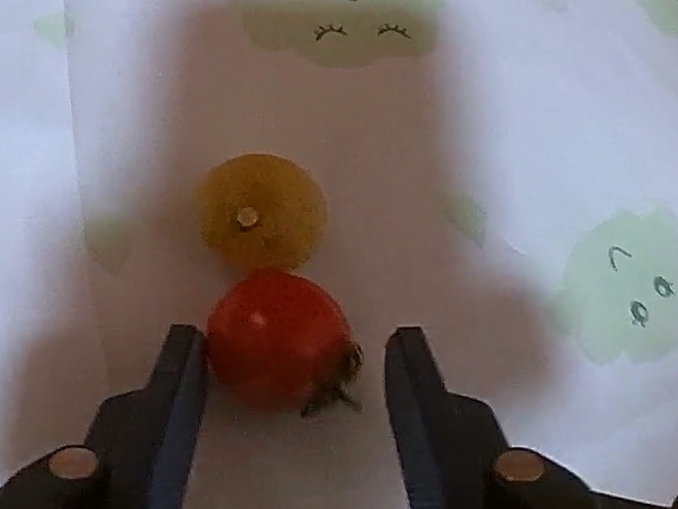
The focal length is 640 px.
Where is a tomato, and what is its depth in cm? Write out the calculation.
Position in the image: (283, 348)
Endpoints: (207, 334), (357, 347)
Size in the image = sqrt((357 - 207)^2 + (347 - 334)^2) = 151 px
Physical size: about 2.9 cm
Distance from the camera = focal length * physical size / size in the image = 640 * 2.9 / 151 = 12.3 cm
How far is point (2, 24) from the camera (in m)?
0.16
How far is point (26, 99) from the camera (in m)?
0.15
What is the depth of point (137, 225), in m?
0.14
